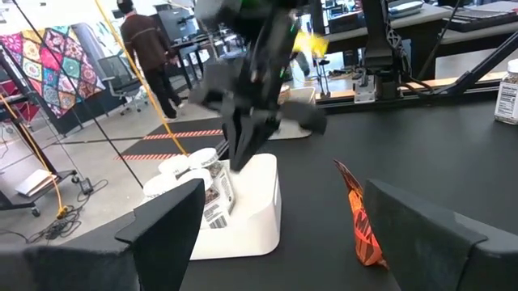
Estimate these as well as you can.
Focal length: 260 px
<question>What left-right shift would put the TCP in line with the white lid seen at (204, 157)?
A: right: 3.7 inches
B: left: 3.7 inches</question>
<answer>B</answer>
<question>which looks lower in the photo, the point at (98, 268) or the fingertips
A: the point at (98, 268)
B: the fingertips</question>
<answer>A</answer>
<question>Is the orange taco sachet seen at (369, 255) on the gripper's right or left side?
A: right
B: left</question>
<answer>A</answer>
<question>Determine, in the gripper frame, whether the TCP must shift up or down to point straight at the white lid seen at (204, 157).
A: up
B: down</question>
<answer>B</answer>
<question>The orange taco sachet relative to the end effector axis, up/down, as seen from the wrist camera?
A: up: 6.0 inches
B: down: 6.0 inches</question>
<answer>B</answer>
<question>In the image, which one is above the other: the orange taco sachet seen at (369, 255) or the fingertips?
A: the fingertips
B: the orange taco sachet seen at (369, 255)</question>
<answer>A</answer>
